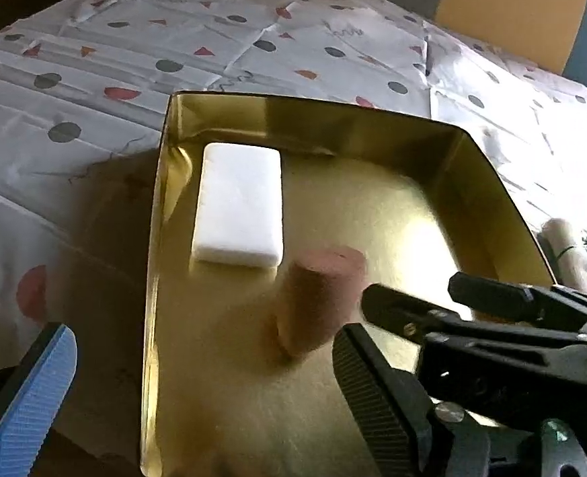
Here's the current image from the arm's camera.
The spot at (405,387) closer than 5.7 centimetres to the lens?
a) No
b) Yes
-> a
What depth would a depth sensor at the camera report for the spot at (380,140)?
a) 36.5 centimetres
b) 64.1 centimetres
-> a
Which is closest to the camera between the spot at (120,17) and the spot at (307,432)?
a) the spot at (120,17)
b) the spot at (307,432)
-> b
